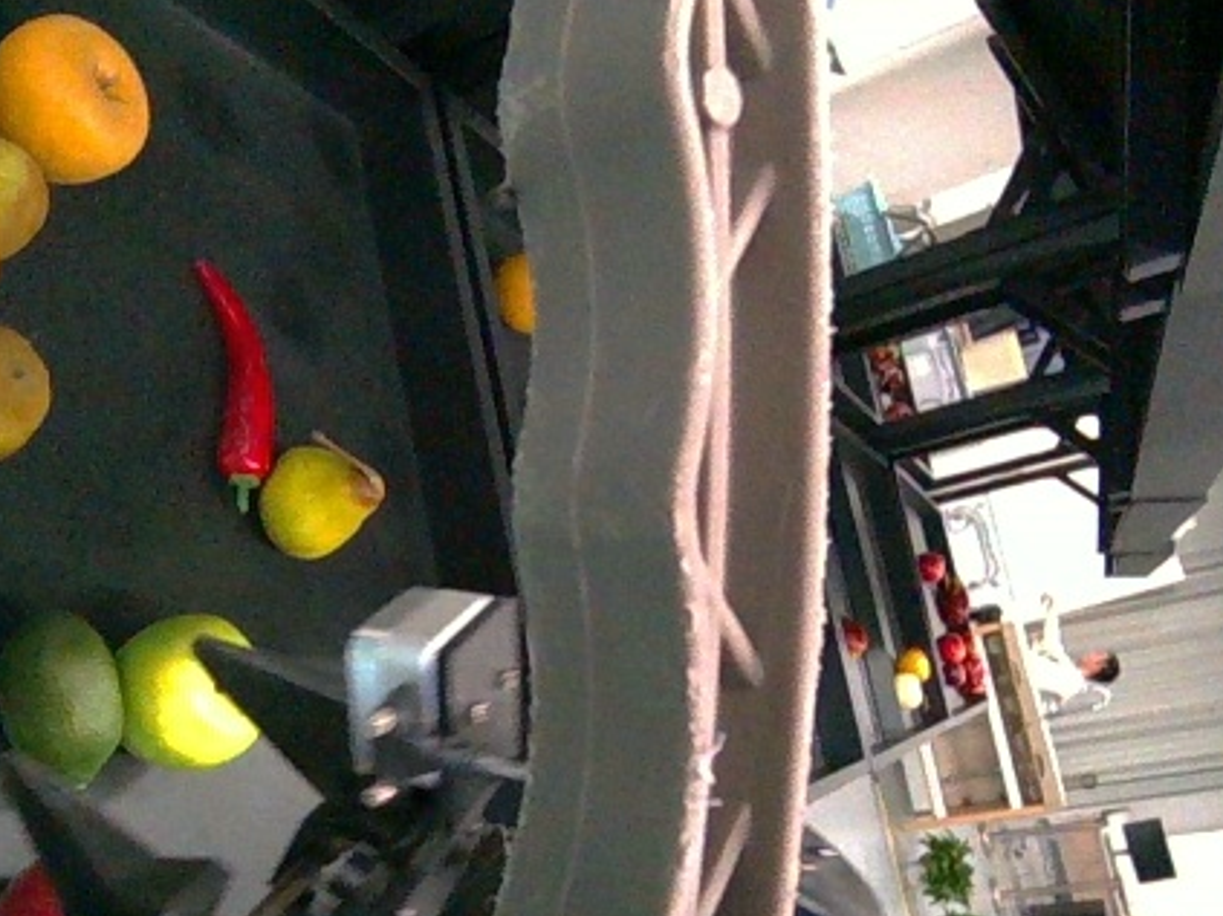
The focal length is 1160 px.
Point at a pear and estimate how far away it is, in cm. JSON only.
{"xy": [325, 498], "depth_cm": 72.1}
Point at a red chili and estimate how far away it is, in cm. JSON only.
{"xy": [241, 382], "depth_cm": 72.5}
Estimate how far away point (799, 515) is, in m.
0.068
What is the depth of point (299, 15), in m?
0.840
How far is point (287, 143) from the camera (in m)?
0.868
